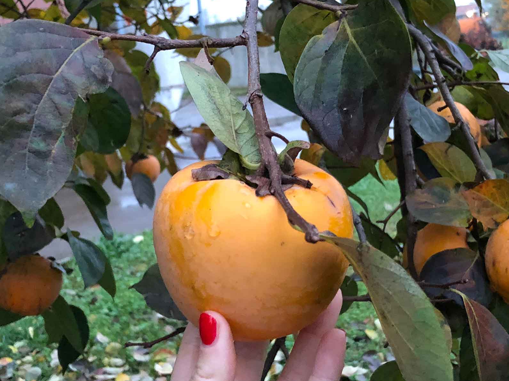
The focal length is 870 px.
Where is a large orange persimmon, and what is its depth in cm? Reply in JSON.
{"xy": [250, 251], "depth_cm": 38.6}
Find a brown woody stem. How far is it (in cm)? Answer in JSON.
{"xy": [448, 98], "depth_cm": 52.6}
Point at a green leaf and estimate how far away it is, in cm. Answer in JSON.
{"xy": [407, 330], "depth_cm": 35.7}
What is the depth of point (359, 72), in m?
0.420
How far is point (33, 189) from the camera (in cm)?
36.9
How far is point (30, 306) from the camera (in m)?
0.755
